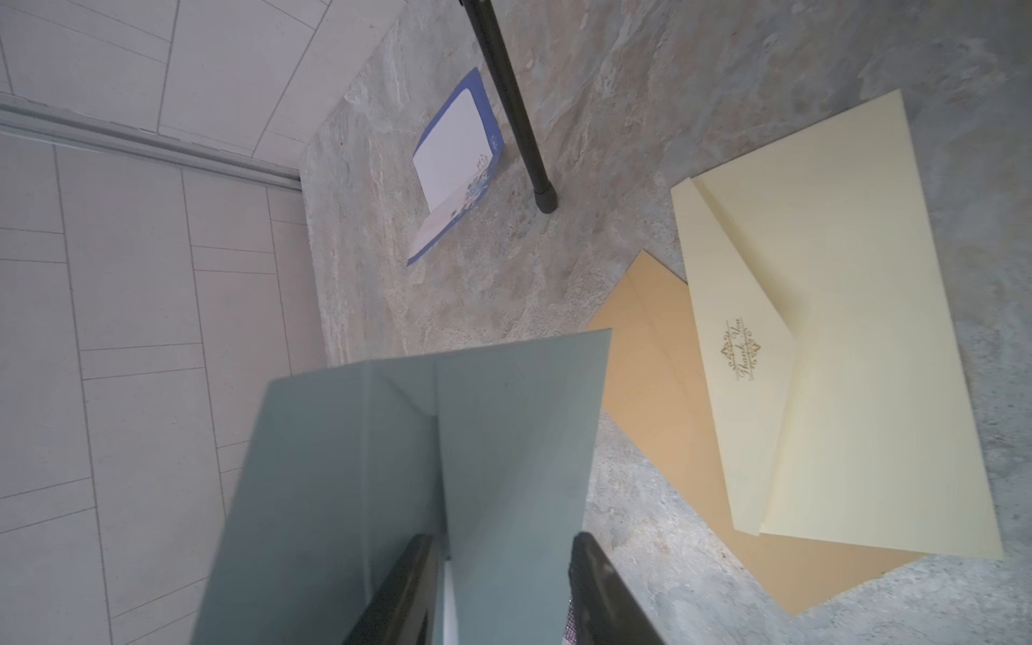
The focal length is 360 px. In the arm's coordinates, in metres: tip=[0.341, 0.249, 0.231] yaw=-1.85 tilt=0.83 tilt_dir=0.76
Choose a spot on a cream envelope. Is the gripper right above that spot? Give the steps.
Cream envelope: pixel (815, 205)
Going straight down, the gripper lands at: (712, 402)
Error right in the image ≈ 0.047 m
Error up in the image ≈ 0.116 m
Image right, in the arm's axes = (cos(yaw), sin(yaw)) = (cos(-1.85), sin(-1.85)) = (-0.276, -0.961)
Image up, in the arm's axes = (-sin(yaw), cos(yaw)) = (0.961, -0.276)
Move = error right × image right + error up × image up = 0.047 × (-0.276, -0.961) + 0.116 × (0.961, -0.276) = (0.099, -0.077) m
New position = tip + move = (0.341, 0.249) + (0.099, -0.077) = (0.440, 0.172) m
Distance to move = √(0.099² + (-0.077)²) = 0.125 m
Lined up (within 0.02 m)? 0.125 ≥ 0.02, so no
